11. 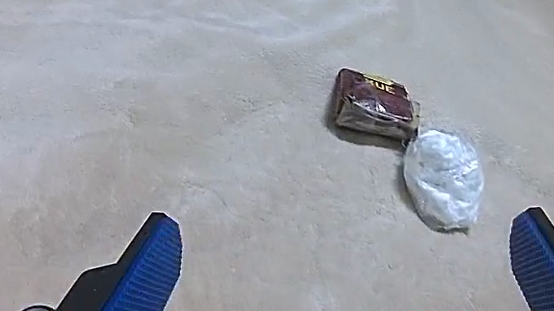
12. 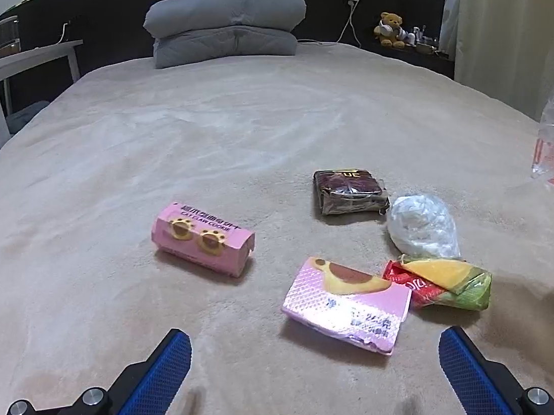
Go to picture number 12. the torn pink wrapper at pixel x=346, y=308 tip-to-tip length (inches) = 2.4
